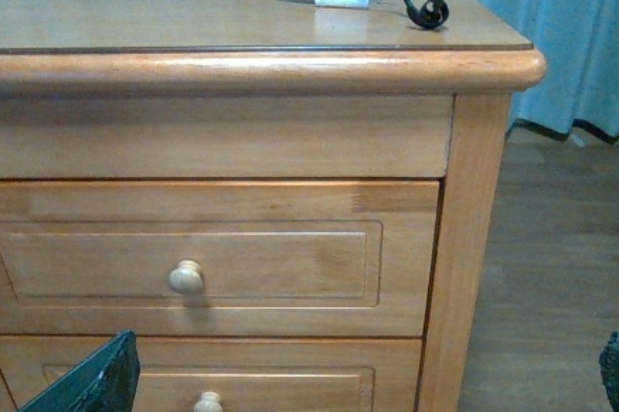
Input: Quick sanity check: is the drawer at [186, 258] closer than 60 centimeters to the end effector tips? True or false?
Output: True.
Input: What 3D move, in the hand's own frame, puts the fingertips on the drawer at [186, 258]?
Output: 10.9 centimeters to the left, 17.7 centimeters down and 28.9 centimeters forward.
